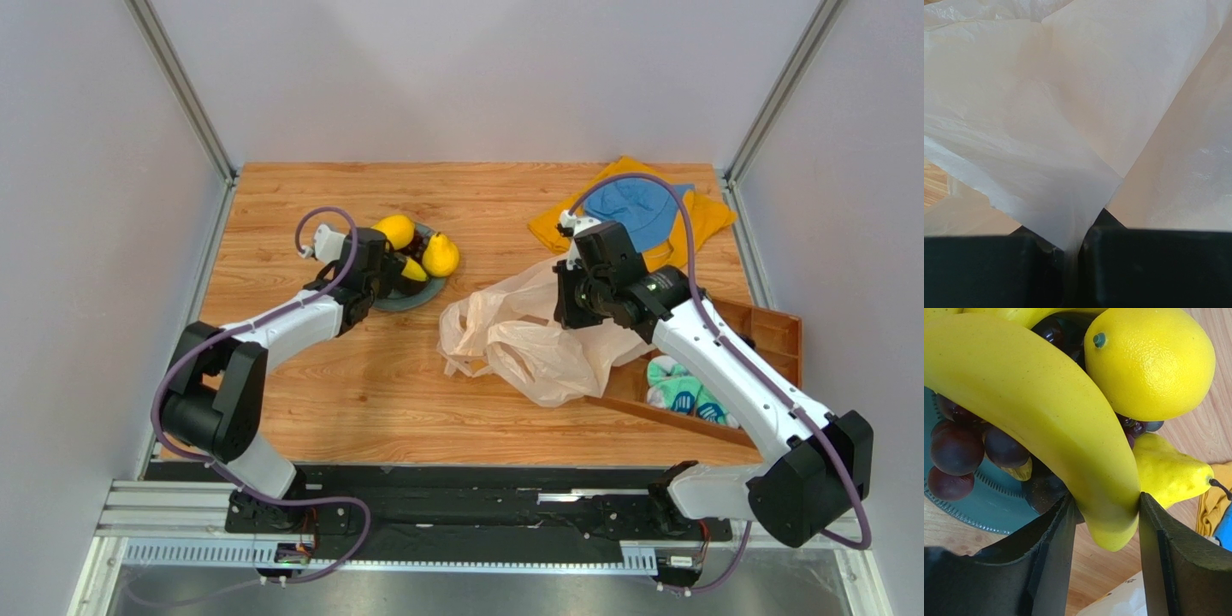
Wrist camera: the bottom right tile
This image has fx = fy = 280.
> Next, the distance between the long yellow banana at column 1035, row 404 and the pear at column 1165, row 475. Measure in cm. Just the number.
13.6
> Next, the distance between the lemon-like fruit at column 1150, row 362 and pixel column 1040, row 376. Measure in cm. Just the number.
6.2
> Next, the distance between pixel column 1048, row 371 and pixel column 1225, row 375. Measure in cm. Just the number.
40.0
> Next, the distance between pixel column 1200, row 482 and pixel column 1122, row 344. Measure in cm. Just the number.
11.6
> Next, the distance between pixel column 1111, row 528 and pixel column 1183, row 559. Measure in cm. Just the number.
7.6
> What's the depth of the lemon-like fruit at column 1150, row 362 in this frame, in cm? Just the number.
12.9
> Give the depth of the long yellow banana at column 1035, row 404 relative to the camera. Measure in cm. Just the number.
9.4
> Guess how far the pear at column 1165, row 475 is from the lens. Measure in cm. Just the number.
20.1
